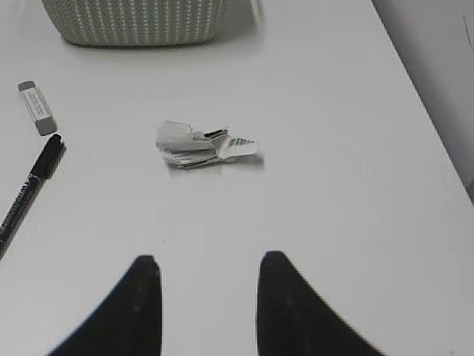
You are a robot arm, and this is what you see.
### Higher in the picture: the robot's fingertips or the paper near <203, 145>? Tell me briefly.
The paper near <203, 145> is higher in the picture.

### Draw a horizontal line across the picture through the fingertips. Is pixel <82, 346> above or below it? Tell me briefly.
Pixel <82, 346> appears below the fingertips in the picture.

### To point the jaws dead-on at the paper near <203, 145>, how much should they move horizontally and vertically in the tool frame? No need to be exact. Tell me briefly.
You'd move 2 millimetres left and 66 millimetres down.

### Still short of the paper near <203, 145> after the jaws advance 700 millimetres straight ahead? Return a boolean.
false

